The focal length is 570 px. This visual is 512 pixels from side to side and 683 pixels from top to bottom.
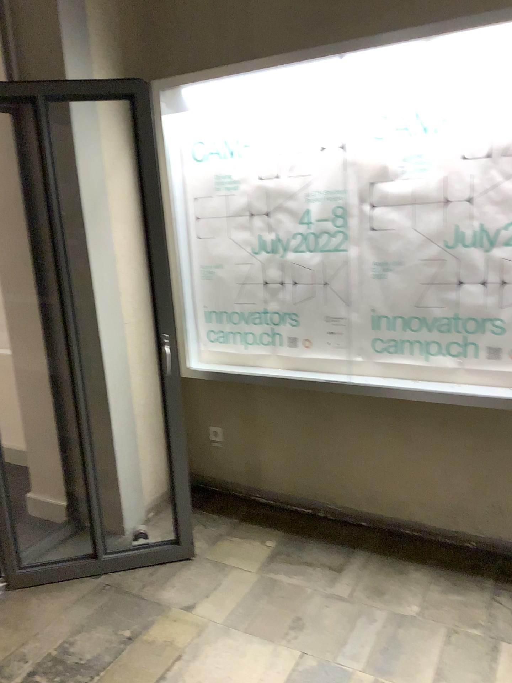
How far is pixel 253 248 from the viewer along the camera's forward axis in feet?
9.32

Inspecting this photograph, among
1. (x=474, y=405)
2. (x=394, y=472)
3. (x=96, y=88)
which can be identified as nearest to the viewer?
(x=96, y=88)

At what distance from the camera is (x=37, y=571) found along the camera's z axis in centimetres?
252

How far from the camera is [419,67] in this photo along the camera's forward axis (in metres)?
2.23

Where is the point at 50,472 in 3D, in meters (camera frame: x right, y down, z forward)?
(-1.13, 0.76, 3.13)

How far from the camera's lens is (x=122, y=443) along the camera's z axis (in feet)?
9.38

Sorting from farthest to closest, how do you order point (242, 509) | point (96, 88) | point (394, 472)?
point (242, 509) > point (394, 472) > point (96, 88)

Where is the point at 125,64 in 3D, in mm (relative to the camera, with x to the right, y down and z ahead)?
(-632, -1316, 2770)

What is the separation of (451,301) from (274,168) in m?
1.02

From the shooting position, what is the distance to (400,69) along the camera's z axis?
2.27 m

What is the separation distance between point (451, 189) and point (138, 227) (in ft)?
4.26

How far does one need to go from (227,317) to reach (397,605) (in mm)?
1556

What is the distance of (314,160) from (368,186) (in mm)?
282

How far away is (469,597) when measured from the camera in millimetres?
2307

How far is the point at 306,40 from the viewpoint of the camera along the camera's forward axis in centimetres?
253

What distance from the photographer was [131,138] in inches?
91.2

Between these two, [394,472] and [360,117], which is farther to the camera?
[394,472]

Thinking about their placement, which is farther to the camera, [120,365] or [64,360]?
[120,365]

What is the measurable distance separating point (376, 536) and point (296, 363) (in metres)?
0.92

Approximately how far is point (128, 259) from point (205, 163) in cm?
73

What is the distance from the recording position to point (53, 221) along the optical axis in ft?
7.50

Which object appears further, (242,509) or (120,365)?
(242,509)

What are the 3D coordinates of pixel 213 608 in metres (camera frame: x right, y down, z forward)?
(-0.17, 1.12, 2.31)
